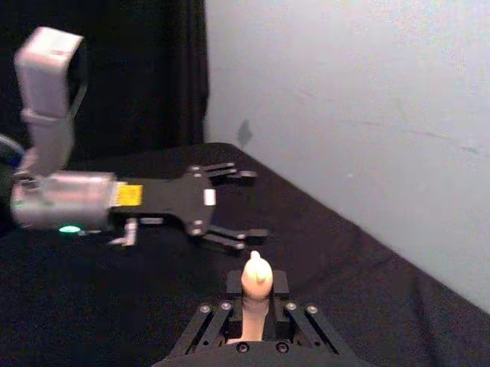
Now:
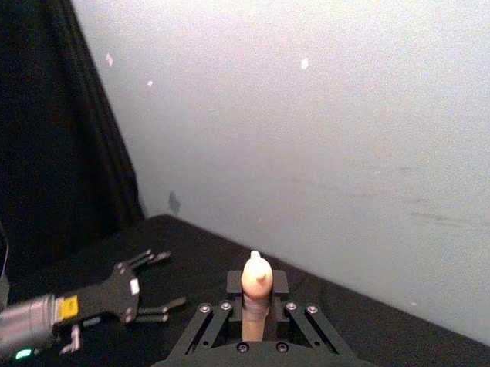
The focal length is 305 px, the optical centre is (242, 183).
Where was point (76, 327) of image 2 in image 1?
[133, 220]
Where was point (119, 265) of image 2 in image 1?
[195, 168]
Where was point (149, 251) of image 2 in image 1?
[231, 164]
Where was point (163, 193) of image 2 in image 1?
[235, 120]
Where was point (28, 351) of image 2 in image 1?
[76, 228]
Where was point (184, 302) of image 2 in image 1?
[266, 235]
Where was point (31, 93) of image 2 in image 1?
out of view
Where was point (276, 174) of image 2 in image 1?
[402, 122]
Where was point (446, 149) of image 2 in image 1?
out of view
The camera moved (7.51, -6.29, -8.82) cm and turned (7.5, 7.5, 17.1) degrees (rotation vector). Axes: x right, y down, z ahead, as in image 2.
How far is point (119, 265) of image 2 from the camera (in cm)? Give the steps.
Match in image 1: (195, 168)
Lens distortion: small
Without the rotation = (195, 168) rotated by (-7.5, -7.5, -17.1) degrees = (157, 229)
Parallax in x = 157 − 119 = 38 px
Pixels from centre = 157 − 242 = -85 px
Depth = (focal length × move right − pixels from centre × move ahead) ÷ parallax = (305 × 7.51 − (-85) × (-8.82)) ÷ 38 = (2290.55 − 749.7) ÷ 38 = 1540.85 ÷ 38 = 40.5 cm
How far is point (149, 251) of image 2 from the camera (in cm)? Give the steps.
Match in image 1: (231, 164)
Lens distortion: small
Without the rotation = (231, 164) rotated by (-7.5, -7.5, -17.1) degrees = (192, 214)
Parallax in x = 192 − 149 = 43 px
Pixels from centre = 192 − 242 = -50 px
Depth = (focal length × move right − pixels from centre × move ahead) ÷ parallax = (305 × 7.51 − (-50) × (-8.82)) ÷ 43 = (2290.55 − 441) ÷ 43 = 1849.55 ÷ 43 = 43.0 cm
